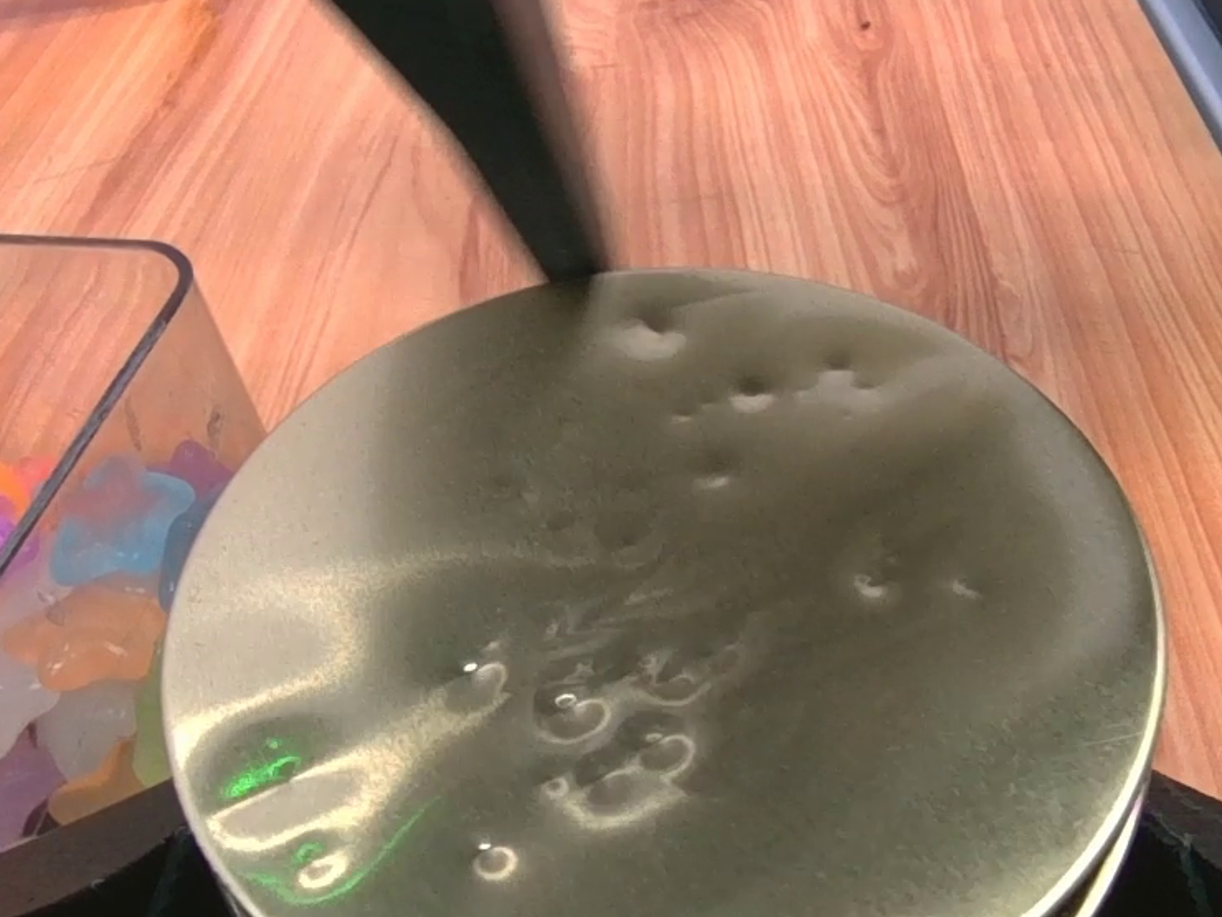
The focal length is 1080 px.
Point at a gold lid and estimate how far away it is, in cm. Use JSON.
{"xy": [654, 696], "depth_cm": 8.1}
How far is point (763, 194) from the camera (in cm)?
23.8
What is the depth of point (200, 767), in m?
0.079
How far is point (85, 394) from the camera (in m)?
0.163
